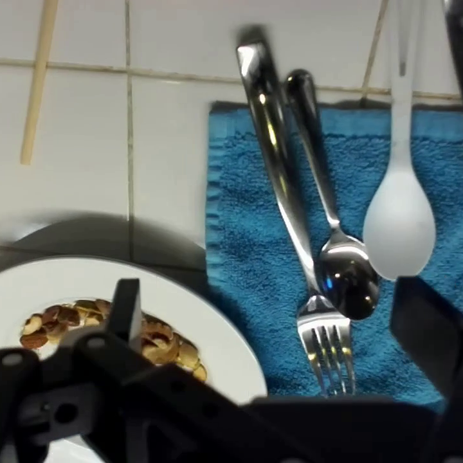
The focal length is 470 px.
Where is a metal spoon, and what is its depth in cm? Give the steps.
Position in the image: (349, 275)
Opposite edges: (285, 86), (362, 318)
Size in pixels = sqrt((362 - 285)^2 + (318 - 86)^2) = 244 px
Actual size ≈ 12.5 cm
Depth = focal length * actual size / size in pixels = 470 * 12.5 / 244 = 24.1 cm
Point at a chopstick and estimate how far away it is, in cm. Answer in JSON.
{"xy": [32, 127], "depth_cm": 24.4}
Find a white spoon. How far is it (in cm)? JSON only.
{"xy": [398, 227], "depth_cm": 23.5}
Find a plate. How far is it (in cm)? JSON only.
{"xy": [58, 280], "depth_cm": 26.7}
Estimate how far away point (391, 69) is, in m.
0.209
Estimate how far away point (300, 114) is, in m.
0.220
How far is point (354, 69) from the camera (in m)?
0.211
